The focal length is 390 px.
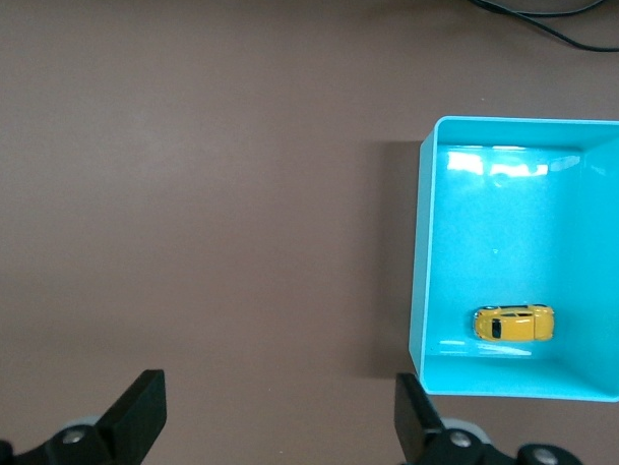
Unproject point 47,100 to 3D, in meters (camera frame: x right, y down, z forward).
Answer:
(-0.364, -0.183, 0.543)

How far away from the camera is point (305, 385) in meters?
0.560

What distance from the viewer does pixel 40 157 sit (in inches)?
21.60

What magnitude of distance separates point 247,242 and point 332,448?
0.324m

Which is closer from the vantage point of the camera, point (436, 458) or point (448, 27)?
point (436, 458)

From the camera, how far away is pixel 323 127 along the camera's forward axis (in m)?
0.538

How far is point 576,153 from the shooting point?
0.525 metres

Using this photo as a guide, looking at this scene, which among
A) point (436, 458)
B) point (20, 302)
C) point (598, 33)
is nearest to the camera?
point (436, 458)

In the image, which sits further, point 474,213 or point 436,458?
point 474,213

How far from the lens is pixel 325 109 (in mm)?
536

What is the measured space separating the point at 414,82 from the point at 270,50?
19.8cm

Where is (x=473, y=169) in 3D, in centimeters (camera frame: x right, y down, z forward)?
(22.3, -8.6, 53.6)

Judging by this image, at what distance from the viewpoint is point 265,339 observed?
21.93 inches

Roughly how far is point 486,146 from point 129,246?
51.4 centimetres

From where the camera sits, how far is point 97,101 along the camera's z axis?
1.778 feet

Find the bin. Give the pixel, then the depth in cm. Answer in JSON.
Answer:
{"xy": [421, 269], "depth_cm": 48.4}

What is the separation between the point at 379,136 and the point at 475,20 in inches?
7.78

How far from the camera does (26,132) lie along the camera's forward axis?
1.794ft
